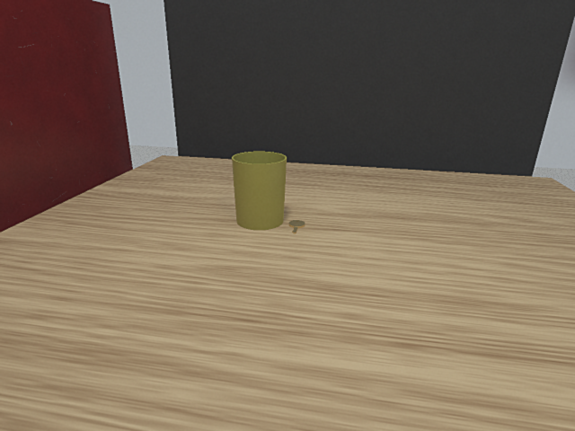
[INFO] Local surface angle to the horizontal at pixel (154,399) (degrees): 0
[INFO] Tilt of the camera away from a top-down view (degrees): 68
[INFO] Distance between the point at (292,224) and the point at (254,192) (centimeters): 8
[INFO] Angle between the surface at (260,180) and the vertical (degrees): 2
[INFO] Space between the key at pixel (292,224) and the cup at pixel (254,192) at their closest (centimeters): 1
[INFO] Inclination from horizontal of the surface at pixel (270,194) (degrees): 88
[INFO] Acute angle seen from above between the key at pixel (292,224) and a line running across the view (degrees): 80
